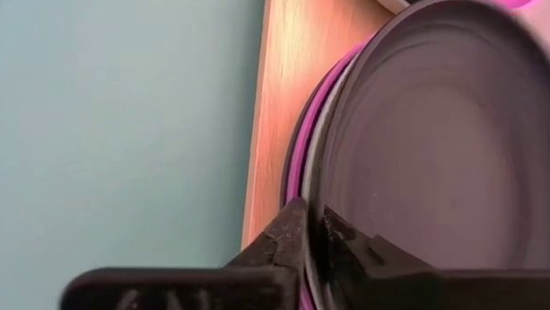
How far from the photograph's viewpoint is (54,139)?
0.154 meters

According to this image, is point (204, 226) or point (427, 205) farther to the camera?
point (204, 226)

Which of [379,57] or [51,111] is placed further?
[51,111]

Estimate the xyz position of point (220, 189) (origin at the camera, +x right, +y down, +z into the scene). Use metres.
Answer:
(-0.035, 0.022, 0.186)

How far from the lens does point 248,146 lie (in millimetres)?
195

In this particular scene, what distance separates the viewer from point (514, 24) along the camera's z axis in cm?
14.6

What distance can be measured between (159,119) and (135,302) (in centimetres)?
15.1

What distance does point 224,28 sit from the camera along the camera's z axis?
194 mm

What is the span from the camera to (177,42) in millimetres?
181

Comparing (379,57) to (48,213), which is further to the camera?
(48,213)

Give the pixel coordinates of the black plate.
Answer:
(422,129)

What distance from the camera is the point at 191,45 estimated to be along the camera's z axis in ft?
0.606

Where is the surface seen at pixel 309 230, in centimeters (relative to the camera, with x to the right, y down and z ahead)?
(1.1, 2.5, 9.6)

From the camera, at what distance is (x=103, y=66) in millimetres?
165

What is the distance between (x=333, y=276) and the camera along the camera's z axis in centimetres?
8.5

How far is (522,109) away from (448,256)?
0.095 m

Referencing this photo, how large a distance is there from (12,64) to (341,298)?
0.188 m

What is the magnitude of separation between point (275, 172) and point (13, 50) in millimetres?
148
